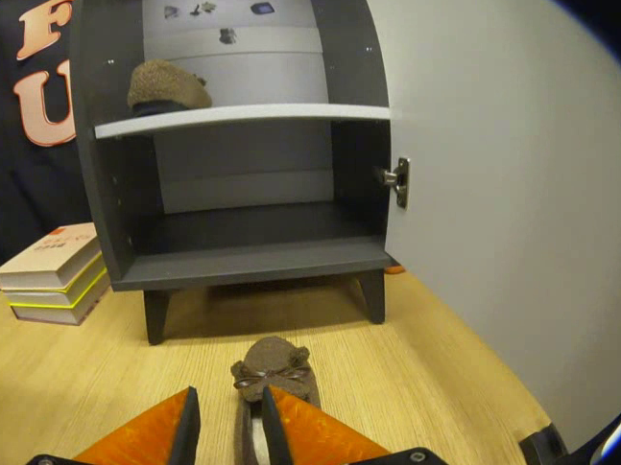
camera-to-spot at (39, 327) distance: 33 centimeters.
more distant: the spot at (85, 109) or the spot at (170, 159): The spot at (170, 159).
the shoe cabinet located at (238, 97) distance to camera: 53 centimeters.
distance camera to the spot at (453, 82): 22 centimeters.
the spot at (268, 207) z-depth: 56 centimeters.
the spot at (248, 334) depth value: 39 centimeters.
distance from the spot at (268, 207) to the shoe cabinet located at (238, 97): 25 centimeters.
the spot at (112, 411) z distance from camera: 23 centimeters.
